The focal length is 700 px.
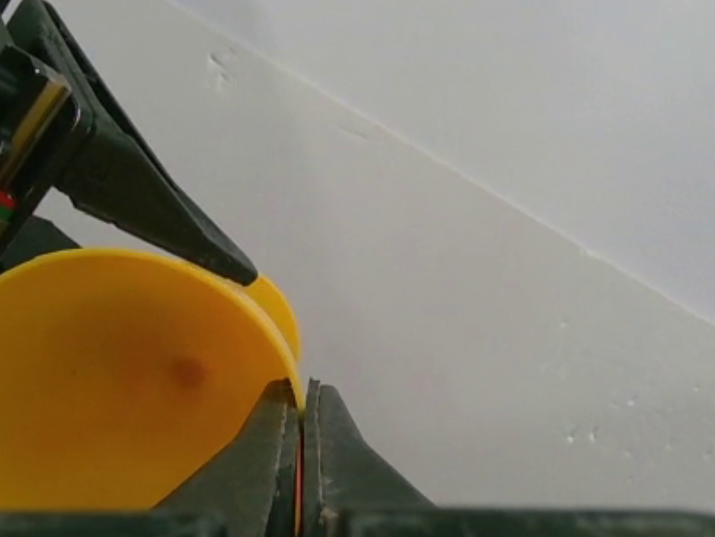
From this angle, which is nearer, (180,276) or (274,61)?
(180,276)

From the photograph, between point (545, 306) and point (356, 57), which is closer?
point (545, 306)

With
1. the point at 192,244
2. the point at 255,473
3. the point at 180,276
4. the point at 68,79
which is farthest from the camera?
the point at 192,244

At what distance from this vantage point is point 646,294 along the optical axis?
20.24 inches

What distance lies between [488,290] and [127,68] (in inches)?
13.67

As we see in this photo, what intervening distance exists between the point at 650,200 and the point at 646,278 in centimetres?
5.7

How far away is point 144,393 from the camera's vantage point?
154 millimetres

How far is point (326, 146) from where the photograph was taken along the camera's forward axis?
55.5cm

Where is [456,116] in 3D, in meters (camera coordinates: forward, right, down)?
(0.547, 0.074, -0.115)

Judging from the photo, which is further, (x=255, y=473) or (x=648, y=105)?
(x=648, y=105)

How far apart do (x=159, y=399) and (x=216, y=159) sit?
431mm

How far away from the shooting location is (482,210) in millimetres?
535

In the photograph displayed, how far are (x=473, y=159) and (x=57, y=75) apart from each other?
0.403m

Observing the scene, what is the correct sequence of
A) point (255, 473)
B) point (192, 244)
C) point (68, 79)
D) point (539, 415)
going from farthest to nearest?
1. point (539, 415)
2. point (192, 244)
3. point (68, 79)
4. point (255, 473)

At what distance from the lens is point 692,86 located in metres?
0.528

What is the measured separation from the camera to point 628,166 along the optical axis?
0.527 meters

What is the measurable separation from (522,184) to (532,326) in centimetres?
10.6

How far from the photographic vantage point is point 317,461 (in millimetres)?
96

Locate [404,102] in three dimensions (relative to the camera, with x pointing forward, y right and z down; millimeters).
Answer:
(552, 36, -128)

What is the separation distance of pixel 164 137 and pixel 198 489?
52.3 cm

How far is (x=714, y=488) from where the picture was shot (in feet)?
1.609

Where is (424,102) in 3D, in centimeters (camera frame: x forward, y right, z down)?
(55.1, 5.0, -12.7)

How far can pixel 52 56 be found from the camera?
19.9 cm
